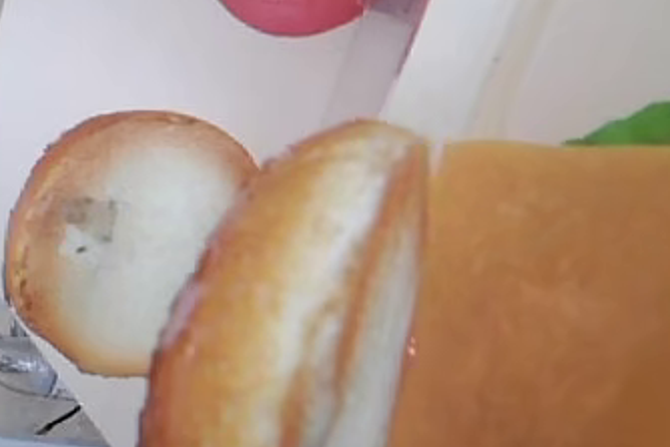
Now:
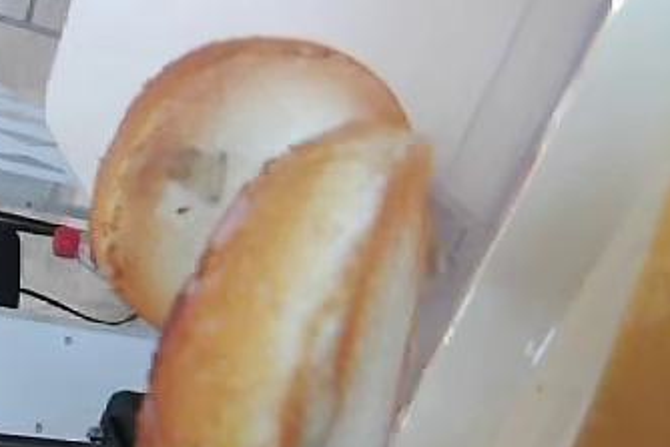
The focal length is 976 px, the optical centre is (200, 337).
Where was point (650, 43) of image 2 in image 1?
[430, 96]
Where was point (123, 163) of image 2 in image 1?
[29, 211]
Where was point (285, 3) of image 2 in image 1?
[161, 101]
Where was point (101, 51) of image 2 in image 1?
[0, 161]
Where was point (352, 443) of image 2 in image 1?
moved
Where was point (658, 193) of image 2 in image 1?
hidden
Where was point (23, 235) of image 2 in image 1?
out of view
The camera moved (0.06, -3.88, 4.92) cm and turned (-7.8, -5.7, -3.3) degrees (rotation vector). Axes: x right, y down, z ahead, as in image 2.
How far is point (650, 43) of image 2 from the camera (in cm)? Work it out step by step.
In image 1: (430, 96)
Lens distortion: small
Corrected for the turn = (430, 96) rotated by (7.8, 5.7, 3.3) degrees = (567, -43)
Disparity in y = -43 - 43 = -86 px
Pixels from centre = -43 - 337 = -380 px
Depth = (focal length * move down - pixels from centre * move ahead) / disparity = (976 * (-3.88) - (-380) * 4.92) / (-86) = (-3786.88 - (-1869.6)) / (-86) = -1917.28 / (-86) = 22.3 cm
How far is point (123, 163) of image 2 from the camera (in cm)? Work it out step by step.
In image 1: (29, 211)
Lens distortion: small
Corrected for the turn = (29, 211) rotated by (7.8, 5.7, 3.3) degrees = (136, 68)
Disparity in y = 68 - 163 = -95 px
Pixels from centre = 68 - 337 = -269 px
Depth = (focal length * move down - pixels from centre * move ahead) / disparity = (976 * (-3.88) - (-269) * 4.92) / (-95) = (-3786.88 - (-1323.48)) / (-95) = -2463.4 / (-95) = 25.9 cm
